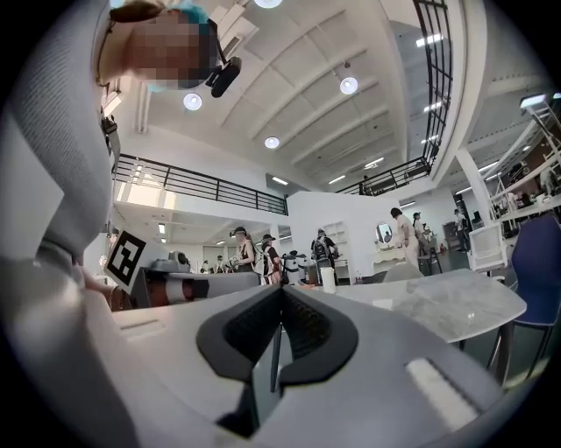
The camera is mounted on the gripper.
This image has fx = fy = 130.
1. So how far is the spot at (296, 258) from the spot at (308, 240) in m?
It comes to 0.94 m.
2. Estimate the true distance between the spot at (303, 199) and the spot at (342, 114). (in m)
I get 4.19 m.
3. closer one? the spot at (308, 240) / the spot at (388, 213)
The spot at (388, 213), I think.
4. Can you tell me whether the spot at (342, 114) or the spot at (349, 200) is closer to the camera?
It looks like the spot at (349, 200) is nearer.
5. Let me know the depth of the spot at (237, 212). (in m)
Estimated at 4.06 m.
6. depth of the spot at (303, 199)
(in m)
It's about 5.21 m away.
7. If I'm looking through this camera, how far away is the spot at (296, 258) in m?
4.22 m from the camera.
